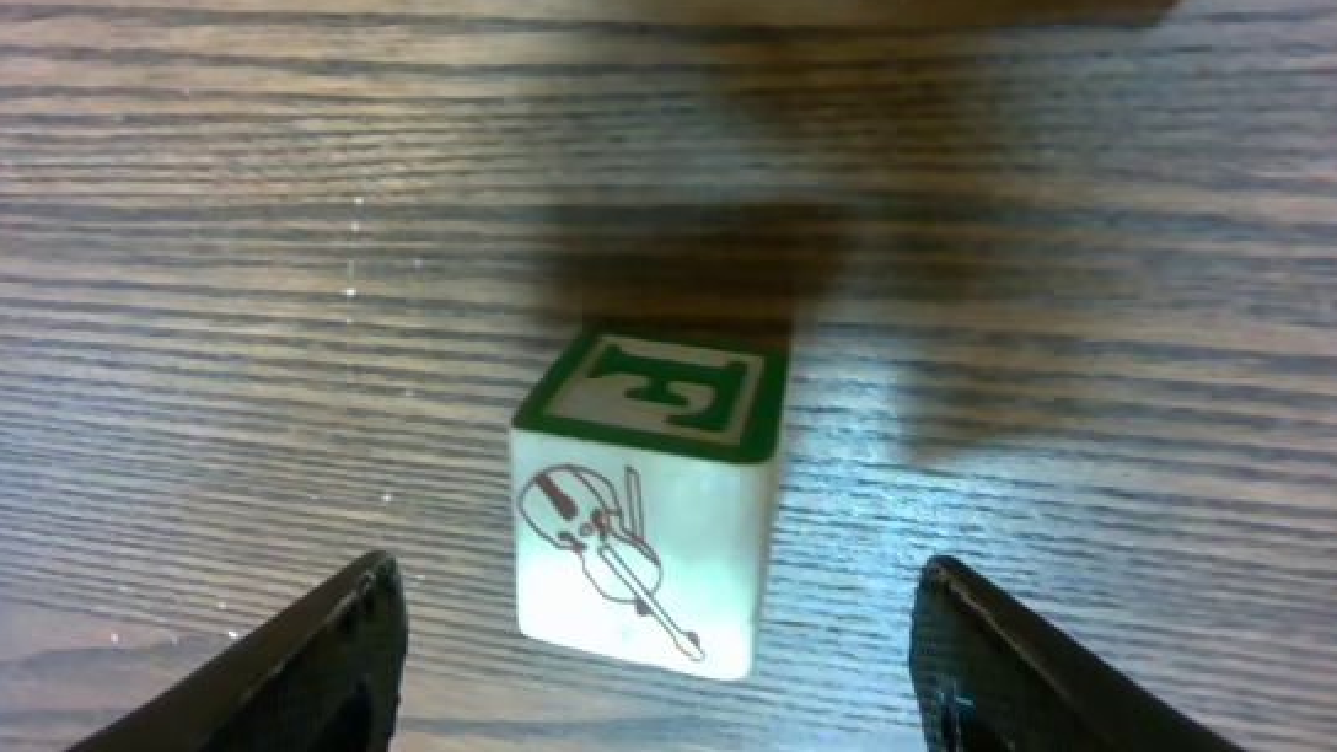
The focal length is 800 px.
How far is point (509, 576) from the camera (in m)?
0.136
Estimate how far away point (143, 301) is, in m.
0.133
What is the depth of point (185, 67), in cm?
11.5
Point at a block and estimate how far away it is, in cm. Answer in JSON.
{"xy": [647, 421], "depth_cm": 9.0}
